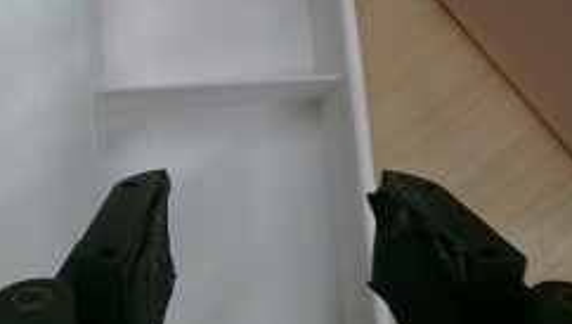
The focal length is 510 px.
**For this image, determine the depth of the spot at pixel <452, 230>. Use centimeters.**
8.3 centimeters

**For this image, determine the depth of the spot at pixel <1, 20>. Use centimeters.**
16.3 centimeters

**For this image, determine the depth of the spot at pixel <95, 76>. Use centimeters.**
16.4 centimeters

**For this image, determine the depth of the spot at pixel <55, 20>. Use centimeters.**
16.7 centimeters

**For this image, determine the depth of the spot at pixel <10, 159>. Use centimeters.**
15.8 centimeters

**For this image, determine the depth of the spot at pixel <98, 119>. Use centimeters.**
15.8 centimeters

